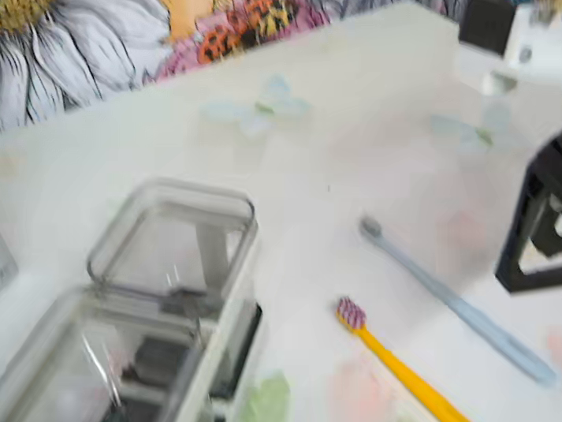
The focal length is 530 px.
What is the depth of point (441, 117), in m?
0.594
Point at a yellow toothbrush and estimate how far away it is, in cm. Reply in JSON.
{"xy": [351, 315], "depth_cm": 38.0}
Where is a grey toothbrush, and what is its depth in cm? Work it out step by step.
Location: (478, 321)
Edges: (360, 221), (553, 383)
Apparent size = sqrt((553 - 360)^2 + (383 - 221)^2) = 252 px
Physical size ≈ 18.5 cm
Distance = focal length * physical size / apparent size = 530 * 18.5 / 252 = 38.9 cm
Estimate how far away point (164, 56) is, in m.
0.634
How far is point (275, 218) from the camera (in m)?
0.468
